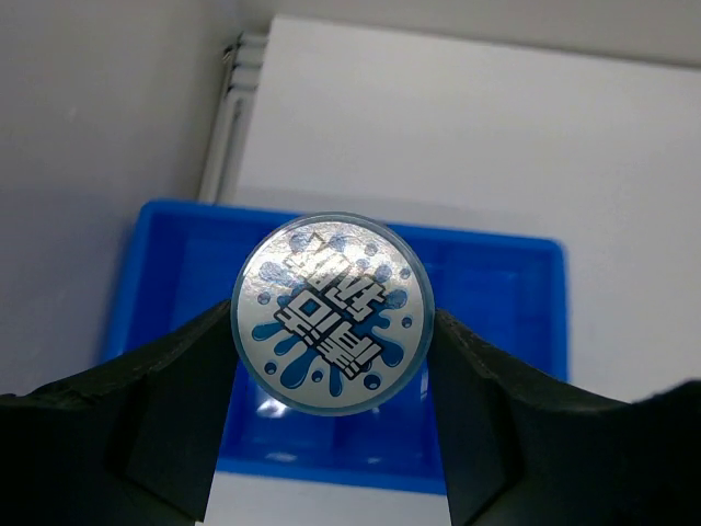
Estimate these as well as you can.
Q: Need to know if point 358,365 is further from the camera than point 116,107. Answer yes or no.
A: No.
Q: I need to know: is point 289,101 nearer the camera than point 68,434 is? Answer yes or no.
A: No.
Q: Can you tell how much farther the camera is from point 462,493 than from point 623,477? Answer in cm. Number only.
A: 5
